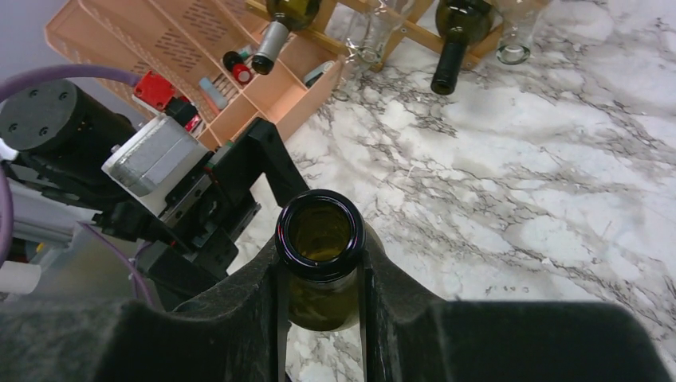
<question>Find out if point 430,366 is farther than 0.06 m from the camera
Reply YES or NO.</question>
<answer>NO</answer>
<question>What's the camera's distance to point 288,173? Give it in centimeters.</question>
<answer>29.0 cm</answer>
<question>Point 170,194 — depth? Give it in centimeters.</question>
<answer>22.6 cm</answer>
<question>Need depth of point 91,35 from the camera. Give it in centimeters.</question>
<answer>61.1 cm</answer>
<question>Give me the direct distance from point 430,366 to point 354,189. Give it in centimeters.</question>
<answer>46.7 cm</answer>
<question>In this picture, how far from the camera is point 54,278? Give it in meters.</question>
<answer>0.772 m</answer>
